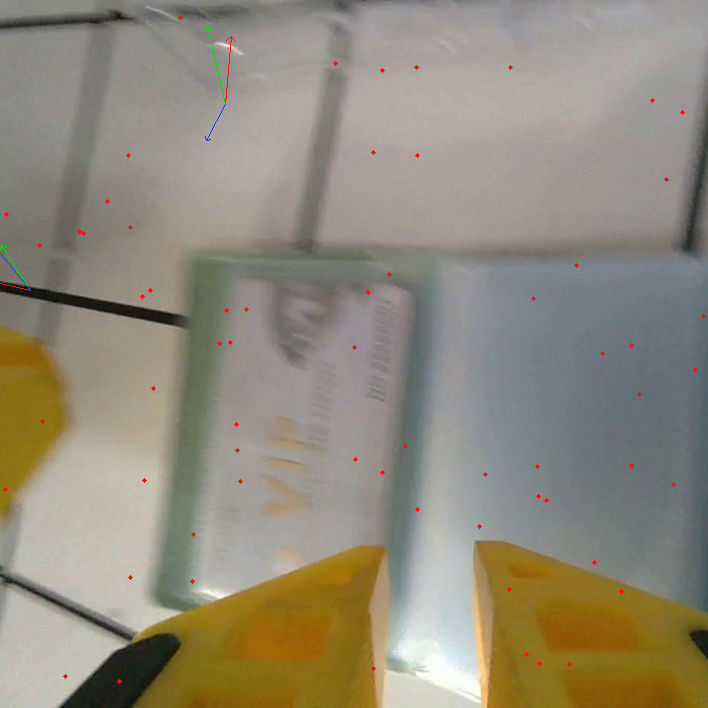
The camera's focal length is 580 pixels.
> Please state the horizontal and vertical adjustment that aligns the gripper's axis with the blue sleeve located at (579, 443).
Right by 0.032 m, then up by 0.002 m.
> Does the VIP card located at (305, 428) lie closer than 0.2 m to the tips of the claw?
Yes.
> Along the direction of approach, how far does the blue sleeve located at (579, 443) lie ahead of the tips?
Around 0.033 m.
